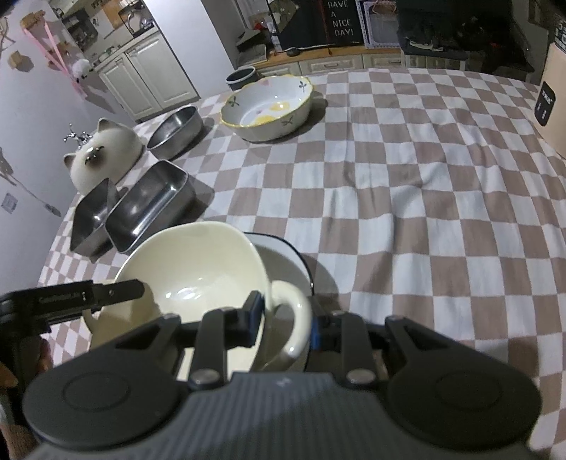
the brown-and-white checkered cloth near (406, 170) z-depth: 10.0 inches
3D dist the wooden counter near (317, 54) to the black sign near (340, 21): 12.1 inches
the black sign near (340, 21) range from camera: 48.4 inches
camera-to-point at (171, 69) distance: 66.8 inches
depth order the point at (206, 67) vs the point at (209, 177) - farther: The point at (206, 67)
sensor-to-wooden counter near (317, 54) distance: 58.1 inches
